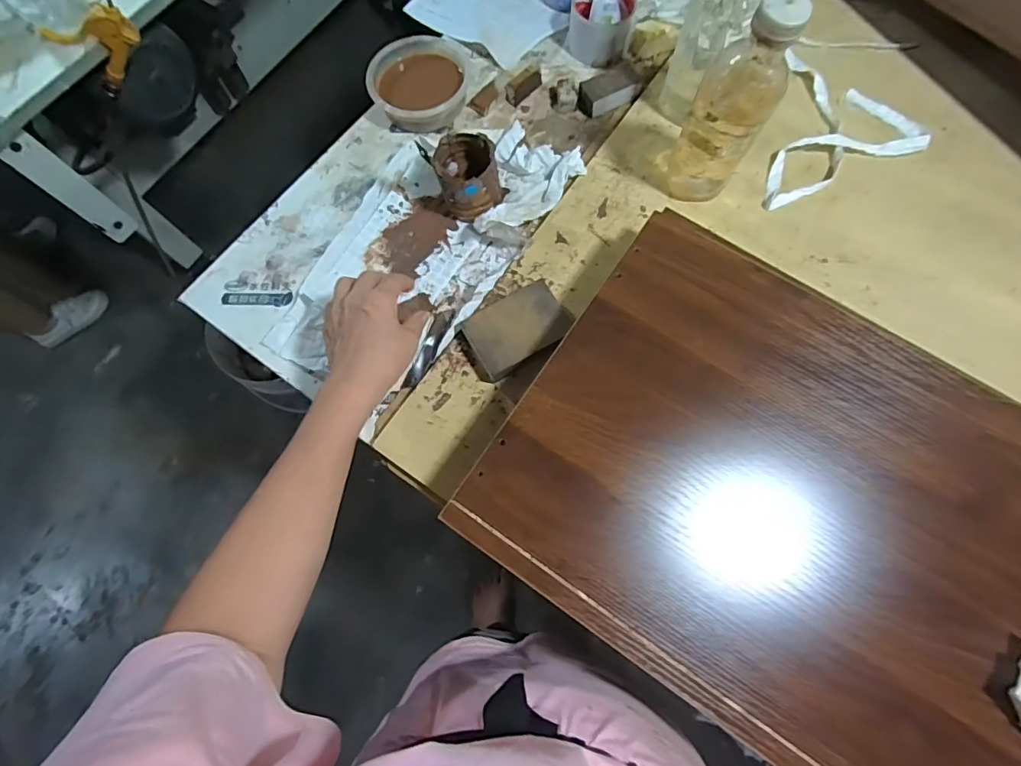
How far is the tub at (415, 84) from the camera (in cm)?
62.7
